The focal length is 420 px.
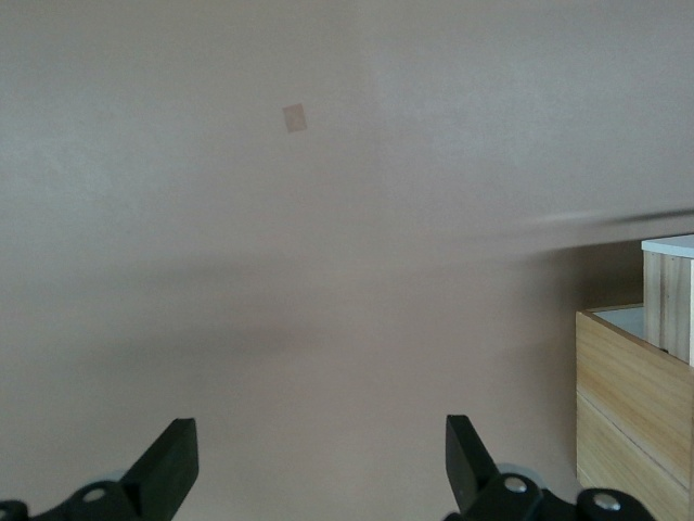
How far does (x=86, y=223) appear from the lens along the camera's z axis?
524mm

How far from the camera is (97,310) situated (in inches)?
21.51

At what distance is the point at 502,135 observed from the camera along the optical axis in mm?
509

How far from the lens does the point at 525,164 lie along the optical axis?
0.516 meters

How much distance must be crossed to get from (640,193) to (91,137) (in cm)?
68.1

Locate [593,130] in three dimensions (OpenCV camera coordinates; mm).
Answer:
(297, -164, 509)

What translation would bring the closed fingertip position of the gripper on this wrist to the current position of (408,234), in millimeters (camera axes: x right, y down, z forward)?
(83, -100, 367)

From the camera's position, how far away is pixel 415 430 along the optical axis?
586 mm

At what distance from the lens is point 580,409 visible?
0.562 m

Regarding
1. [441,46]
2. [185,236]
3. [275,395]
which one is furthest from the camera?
[275,395]

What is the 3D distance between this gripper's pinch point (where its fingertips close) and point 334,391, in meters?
0.423

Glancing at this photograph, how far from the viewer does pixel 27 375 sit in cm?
56.3

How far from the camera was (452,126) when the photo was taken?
506mm

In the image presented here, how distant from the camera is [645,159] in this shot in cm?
51.7

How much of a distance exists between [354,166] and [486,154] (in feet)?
0.534

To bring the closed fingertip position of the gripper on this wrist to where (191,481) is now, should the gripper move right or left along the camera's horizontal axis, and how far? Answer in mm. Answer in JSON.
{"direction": "left", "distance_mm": 45}

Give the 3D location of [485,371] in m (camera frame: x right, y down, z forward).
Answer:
(0.183, 0.145, 0.570)

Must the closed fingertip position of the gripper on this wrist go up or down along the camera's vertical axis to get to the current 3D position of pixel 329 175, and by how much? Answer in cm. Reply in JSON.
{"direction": "up", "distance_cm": 17.2}

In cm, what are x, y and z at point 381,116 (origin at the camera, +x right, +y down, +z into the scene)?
(3.7, -17.8, 50.3)

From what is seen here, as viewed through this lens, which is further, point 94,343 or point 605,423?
point 94,343

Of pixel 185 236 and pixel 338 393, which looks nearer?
pixel 185 236

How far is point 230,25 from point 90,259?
0.336 meters

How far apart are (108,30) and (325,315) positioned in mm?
422

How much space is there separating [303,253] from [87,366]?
0.332m

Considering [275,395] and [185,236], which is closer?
[185,236]

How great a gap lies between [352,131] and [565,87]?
260 millimetres

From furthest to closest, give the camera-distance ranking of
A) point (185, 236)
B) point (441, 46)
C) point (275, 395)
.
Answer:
1. point (275, 395)
2. point (185, 236)
3. point (441, 46)
